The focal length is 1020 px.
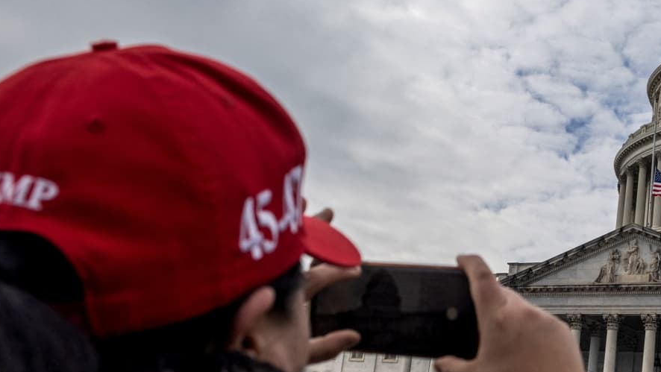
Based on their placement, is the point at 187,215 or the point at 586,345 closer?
the point at 187,215

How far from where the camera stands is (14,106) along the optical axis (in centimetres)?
176

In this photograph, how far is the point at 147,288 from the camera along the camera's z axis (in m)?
1.68

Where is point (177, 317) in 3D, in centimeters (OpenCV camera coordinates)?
(-25, 22, 171)

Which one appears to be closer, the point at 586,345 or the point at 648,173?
the point at 586,345

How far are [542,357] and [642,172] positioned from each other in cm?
7169

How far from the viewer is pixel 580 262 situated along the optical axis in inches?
2132

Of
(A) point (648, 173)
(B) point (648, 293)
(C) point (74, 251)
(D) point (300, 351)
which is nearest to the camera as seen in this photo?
(C) point (74, 251)

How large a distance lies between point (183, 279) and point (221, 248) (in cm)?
8

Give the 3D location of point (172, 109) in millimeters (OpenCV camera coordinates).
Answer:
(-260, -126, 1711)

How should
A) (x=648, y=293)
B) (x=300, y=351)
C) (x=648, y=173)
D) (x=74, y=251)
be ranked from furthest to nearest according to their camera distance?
(x=648, y=173), (x=648, y=293), (x=300, y=351), (x=74, y=251)

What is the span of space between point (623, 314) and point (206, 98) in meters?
52.6

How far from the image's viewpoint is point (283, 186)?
1891 millimetres

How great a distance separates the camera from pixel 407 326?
2.29 metres

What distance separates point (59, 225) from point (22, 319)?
0.80 feet

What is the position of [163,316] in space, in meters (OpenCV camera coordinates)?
(-0.27, 0.22, 1.70)

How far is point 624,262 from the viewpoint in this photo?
171ft

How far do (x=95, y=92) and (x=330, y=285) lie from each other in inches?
32.4

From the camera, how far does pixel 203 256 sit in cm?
172

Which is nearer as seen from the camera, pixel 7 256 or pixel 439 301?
pixel 7 256

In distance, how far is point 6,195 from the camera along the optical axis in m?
1.66

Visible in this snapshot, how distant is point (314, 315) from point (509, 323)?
1.58ft

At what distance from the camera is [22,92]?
176 cm
